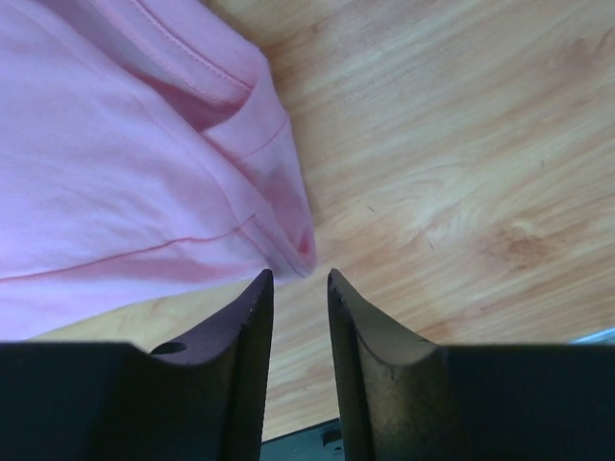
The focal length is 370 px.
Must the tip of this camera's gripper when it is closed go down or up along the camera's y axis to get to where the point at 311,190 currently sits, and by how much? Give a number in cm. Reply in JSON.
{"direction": "up", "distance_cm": 3.6}

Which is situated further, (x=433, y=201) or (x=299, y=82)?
(x=433, y=201)

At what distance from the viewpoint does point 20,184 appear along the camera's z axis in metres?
0.136

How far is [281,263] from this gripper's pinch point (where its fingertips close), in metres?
0.018

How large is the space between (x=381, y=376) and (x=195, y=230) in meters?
0.118

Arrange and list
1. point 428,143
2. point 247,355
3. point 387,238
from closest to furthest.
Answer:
point 247,355 < point 428,143 < point 387,238

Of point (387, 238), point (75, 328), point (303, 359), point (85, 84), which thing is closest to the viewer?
point (85, 84)

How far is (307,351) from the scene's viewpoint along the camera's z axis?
232mm

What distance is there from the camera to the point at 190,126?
12.7cm

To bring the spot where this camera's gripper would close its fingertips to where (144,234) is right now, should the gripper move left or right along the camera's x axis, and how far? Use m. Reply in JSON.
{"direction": "left", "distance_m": 0.065}

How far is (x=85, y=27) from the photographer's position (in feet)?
0.357

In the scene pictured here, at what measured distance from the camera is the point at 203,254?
0.527 feet

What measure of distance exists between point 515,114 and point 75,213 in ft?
0.579

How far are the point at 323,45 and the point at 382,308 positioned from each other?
0.472 ft

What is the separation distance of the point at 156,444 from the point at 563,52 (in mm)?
164

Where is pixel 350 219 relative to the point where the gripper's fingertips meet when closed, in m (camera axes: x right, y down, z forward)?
(0.022, -0.025, 0.019)

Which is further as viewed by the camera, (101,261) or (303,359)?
(303,359)

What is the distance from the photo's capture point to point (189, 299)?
19.3 centimetres

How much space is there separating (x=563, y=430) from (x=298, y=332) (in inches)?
7.72

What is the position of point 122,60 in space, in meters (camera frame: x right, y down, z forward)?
(-0.057, -0.053, 0.115)

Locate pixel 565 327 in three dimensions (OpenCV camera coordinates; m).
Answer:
(0.171, 0.064, 0.239)

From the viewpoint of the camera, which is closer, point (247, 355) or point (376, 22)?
point (247, 355)

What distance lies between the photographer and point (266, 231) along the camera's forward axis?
15.4 centimetres

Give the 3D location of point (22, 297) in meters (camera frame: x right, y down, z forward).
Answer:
(-0.130, 0.032, 0.170)

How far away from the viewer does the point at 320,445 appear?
1.067 ft

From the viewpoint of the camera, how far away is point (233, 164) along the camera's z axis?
138 mm

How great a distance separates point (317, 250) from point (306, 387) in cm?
13.2
